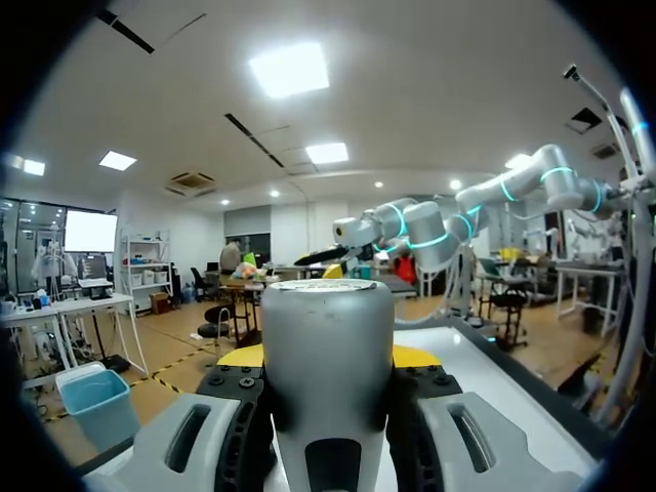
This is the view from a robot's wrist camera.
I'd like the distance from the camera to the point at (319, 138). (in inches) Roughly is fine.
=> 106 in
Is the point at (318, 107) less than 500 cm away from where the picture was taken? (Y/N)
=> Y
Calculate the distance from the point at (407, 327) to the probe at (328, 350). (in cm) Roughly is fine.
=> 70 cm
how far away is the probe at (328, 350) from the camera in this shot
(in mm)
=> 65 mm
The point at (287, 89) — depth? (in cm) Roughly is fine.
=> 155 cm
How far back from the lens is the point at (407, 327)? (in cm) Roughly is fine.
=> 68 cm
